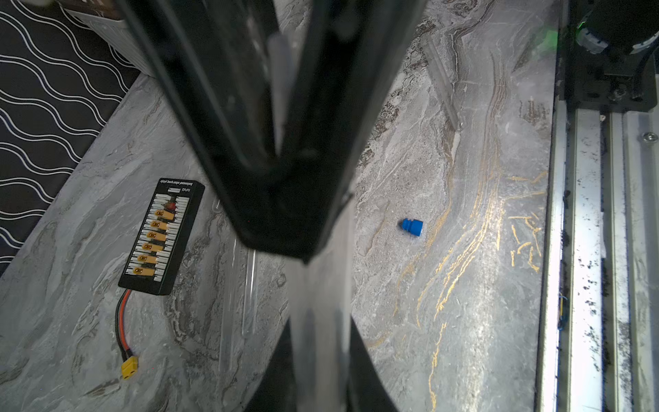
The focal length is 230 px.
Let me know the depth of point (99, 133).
44.7 cm.

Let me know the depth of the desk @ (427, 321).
22.7 cm.

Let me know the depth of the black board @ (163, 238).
30.5 cm.

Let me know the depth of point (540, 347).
20.4 cm.

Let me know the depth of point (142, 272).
28.8 cm.

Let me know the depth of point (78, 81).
43.3 cm.

